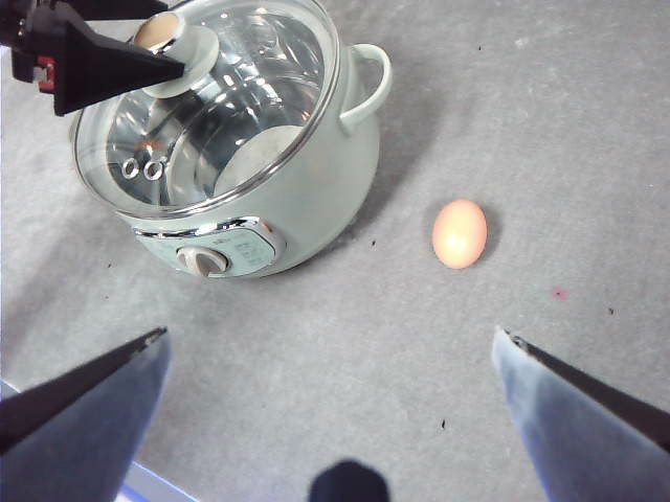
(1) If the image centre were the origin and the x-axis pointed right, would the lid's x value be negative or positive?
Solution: negative
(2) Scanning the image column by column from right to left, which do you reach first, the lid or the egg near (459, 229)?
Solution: the egg
